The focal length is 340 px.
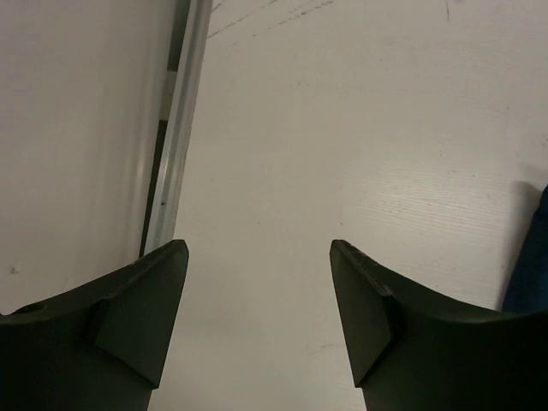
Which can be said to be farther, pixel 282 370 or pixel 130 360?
pixel 282 370

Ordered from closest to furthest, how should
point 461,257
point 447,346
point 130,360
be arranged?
point 447,346 < point 130,360 < point 461,257

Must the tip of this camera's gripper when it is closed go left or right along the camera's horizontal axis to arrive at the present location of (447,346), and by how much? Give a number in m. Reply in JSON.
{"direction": "right", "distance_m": 0.033}

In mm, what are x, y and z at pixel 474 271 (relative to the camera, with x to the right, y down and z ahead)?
(242, 75, 381)

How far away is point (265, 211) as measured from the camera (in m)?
0.399

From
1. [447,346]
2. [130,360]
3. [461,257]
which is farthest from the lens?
[461,257]

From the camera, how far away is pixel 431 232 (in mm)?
387

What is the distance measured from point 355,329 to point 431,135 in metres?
0.356

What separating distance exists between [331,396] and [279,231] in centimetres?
20.1

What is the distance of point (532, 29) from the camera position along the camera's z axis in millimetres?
397

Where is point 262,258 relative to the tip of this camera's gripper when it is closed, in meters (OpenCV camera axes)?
(0.000, 0.043, 0.246)

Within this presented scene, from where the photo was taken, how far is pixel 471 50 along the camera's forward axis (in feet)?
1.308

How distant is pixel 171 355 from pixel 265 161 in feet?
0.849

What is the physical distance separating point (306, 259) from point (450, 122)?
23.8 cm

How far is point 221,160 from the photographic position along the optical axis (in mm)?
406

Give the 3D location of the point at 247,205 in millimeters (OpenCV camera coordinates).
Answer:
(-22, -2, 400)

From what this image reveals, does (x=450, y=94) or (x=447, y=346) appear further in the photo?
(x=450, y=94)

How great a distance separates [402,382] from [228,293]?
33.9 centimetres

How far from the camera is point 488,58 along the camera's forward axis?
39.7 centimetres

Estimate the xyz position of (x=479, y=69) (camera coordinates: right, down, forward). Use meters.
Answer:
(0.257, -0.166, 0.397)

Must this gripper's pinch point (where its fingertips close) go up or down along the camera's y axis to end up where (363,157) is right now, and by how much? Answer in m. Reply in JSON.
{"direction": "up", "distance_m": 0.076}

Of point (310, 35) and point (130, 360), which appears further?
point (310, 35)

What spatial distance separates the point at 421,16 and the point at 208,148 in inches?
12.15

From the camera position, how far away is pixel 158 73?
16.81 inches

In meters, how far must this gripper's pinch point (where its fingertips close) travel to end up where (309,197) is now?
0.255

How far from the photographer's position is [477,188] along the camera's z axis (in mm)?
388

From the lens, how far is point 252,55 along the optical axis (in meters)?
0.412
